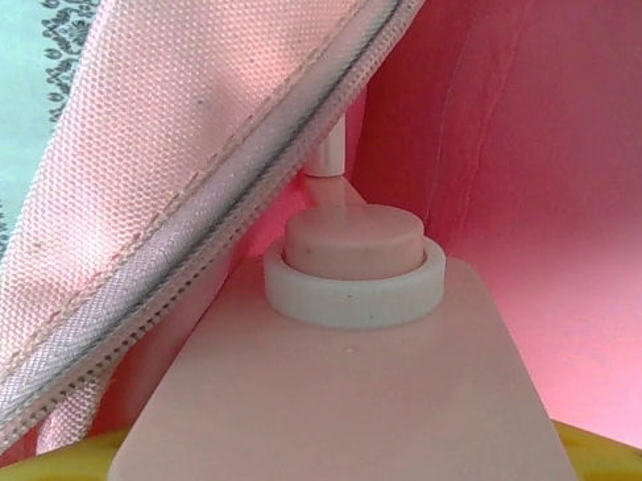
1. What depth does the camera see the flat pink container at x=346, y=426 at?
6.6 cm.
2. The surface at x=216, y=414 is how far from the camera?
6.8 cm.
3. How much farther than the surface at x=37, y=249 is the surface at x=558, y=148 from the camera?
9.5 cm.
4. How far into the scene is the surface at x=444, y=463, counting from the camera?
6.0 cm.
5. Which is nearer in depth, the surface at x=488, y=452 or the surface at x=52, y=29?
The surface at x=488, y=452.
6. Under 13 cm from the camera, the surface at x=460, y=380?
Yep.
7. how far the flat pink container at x=346, y=426 from the surface at x=558, y=148
14.3 cm.
